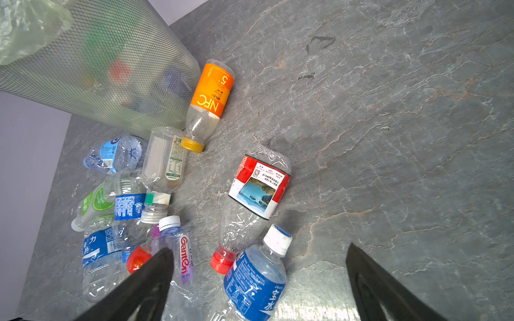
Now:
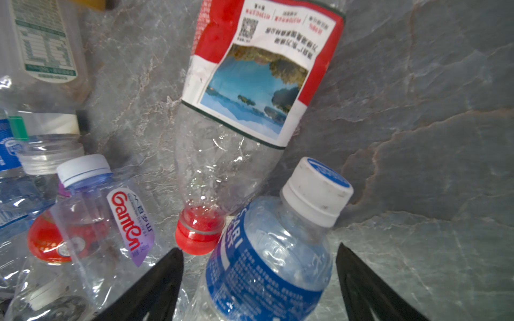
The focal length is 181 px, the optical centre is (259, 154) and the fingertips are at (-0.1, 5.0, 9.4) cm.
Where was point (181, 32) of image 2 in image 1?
[231, 164]
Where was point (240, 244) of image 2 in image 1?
[242, 256]
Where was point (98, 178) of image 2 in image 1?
[174, 229]
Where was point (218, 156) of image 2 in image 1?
[239, 220]
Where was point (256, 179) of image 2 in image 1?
[254, 234]
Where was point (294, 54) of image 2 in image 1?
[270, 184]
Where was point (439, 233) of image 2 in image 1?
[344, 275]
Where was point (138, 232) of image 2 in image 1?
[187, 263]
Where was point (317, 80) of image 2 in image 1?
[280, 193]
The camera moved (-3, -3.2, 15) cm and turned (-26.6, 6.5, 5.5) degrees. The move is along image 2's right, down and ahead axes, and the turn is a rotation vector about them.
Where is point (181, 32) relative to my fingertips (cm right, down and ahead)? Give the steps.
Same point in image 1: (231, 164)
Lens distortion: small, but non-square pixels can throw off triangulation
Depth ~ 14.0 cm
Right of the camera ~ -6.1 cm
Down from the camera ~ -8.9 cm
From the fingertips = (right, down, depth) - fingertips = (-6.1, -8.9, 14.0) - (-0.1, 5.0, 9.4) = (-6.0, -13.9, 4.6) cm
If I closed now, would that point be between the fingertips? no
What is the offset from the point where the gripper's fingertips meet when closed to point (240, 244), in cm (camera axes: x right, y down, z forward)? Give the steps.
Same point in image 1: (242, 256)
Lens distortion: small
With the camera's turn undone = (242, 256) rotated by (26.6, -6.5, -5.5) degrees = (229, 165)
Shift in y = 165 - 244 = -79 px
Pixels from centre = 165 - 154 = 11 px
Depth = (focal length * move down - pixels from centre * move ahead) / shift = (181 * (-3.2) - 11 * 15) / (-79) = (-579.2 - 165) / (-79) = -744.2 / (-79) = 9.4 cm
Right of the camera ~ -1.0 cm
Down from the camera ~ 4.4 cm
From the fingertips = (right, down, depth) - fingertips = (-1.0, 4.4, 9.4) - (-0.1, 5.0, 9.4) = (-0.9, -0.6, 0.0) cm
If I closed now, would that point be between the fingertips? yes
